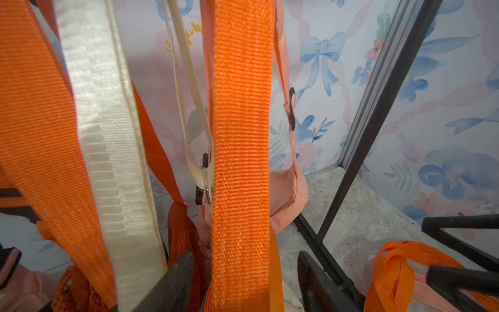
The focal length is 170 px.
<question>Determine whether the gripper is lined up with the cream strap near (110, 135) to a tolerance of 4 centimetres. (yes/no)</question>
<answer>No.</answer>
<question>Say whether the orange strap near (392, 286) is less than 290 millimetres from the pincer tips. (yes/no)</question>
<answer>No.</answer>
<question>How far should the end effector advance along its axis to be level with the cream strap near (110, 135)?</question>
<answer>0.024 metres.</answer>
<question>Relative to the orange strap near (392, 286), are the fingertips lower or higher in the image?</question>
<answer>Higher.</answer>
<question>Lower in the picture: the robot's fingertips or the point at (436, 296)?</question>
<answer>The point at (436, 296).</answer>
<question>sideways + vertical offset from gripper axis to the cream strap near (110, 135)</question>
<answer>Left: 0.071 metres; up: 0.057 metres.</answer>
